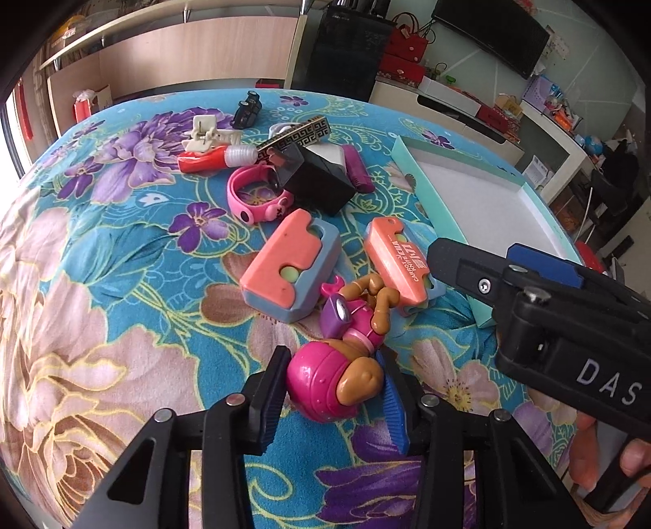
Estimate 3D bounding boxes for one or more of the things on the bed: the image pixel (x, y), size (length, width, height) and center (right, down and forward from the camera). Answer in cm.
1. orange and blue toy: [283, 282]; [7.0, 4.1, 1.8]; [-1.7, 0.1, 14.8] cm

